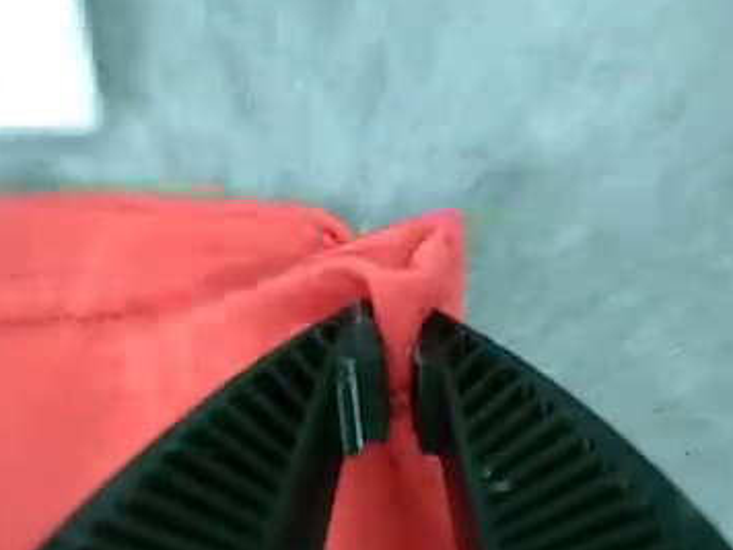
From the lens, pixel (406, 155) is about 15.7 centimeters away.
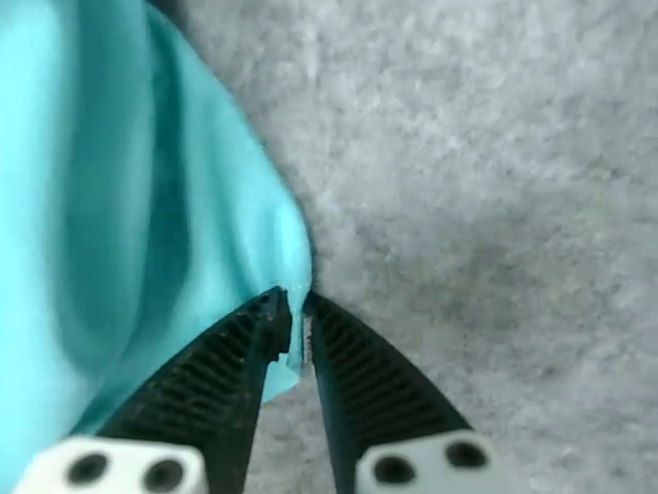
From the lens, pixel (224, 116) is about 10.5 centimeters away.
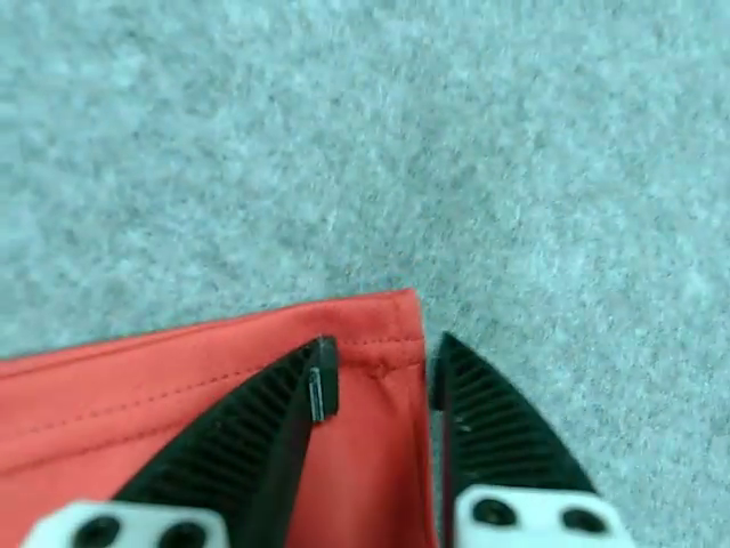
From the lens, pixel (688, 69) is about 18.2 centimeters away.
